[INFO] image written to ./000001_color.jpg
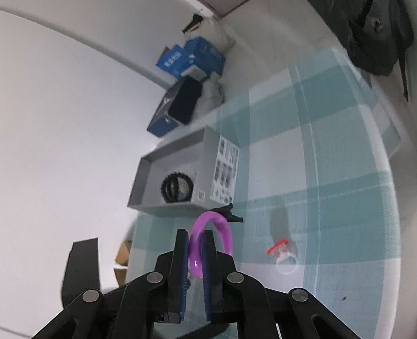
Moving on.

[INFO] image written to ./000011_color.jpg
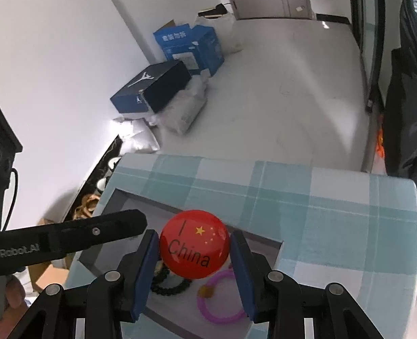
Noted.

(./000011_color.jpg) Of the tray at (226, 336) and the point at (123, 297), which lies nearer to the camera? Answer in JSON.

{"estimate": "point at (123, 297)"}

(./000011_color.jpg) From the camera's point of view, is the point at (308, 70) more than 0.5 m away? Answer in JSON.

{"estimate": true}

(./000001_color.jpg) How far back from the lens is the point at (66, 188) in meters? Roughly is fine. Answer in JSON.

{"estimate_m": 0.86}

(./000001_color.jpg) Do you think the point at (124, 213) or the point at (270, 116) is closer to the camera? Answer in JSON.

{"estimate": "point at (270, 116)"}

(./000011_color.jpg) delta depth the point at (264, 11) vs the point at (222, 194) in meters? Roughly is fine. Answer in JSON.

{"estimate_m": 1.42}

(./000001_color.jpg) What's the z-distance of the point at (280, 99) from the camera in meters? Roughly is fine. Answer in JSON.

{"estimate_m": 0.25}

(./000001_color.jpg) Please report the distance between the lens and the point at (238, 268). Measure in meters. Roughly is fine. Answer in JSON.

{"estimate_m": 0.20}

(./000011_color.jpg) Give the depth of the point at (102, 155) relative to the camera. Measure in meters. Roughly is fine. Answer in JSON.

{"estimate_m": 0.97}

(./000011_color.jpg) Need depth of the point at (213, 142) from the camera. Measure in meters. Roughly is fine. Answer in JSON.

{"estimate_m": 0.89}

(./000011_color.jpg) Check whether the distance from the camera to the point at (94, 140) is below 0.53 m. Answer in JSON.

{"estimate": false}

